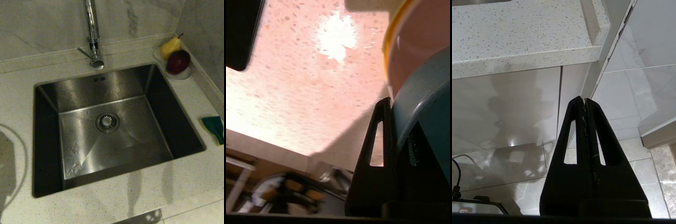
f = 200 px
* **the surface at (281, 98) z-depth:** 25 centimetres.
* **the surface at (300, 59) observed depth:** 21 centimetres.
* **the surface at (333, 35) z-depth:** 19 centimetres.
